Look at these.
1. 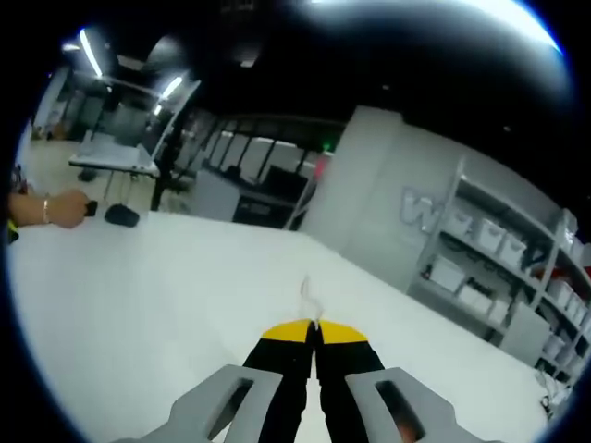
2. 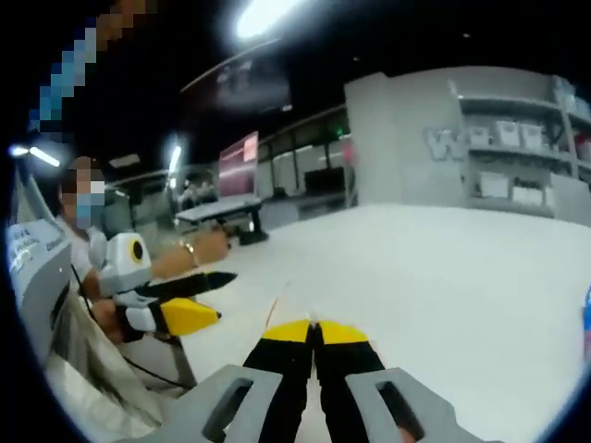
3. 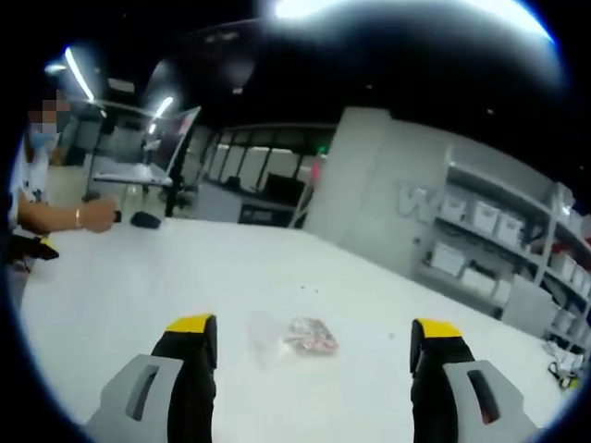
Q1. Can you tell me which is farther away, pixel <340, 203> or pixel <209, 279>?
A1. pixel <340, 203>

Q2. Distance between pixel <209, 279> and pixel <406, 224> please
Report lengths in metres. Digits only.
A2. 2.70

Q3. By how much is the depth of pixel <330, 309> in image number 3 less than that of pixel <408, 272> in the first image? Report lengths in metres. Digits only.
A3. 1.77

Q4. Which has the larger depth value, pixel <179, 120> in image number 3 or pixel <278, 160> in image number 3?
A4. pixel <278, 160> in image number 3

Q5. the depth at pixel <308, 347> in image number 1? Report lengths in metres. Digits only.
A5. 0.08

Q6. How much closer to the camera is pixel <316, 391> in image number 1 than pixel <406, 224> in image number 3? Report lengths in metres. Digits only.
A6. 2.25

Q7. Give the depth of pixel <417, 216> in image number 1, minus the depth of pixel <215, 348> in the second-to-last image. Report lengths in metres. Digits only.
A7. 2.01

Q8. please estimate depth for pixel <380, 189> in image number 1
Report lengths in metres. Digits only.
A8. 2.50

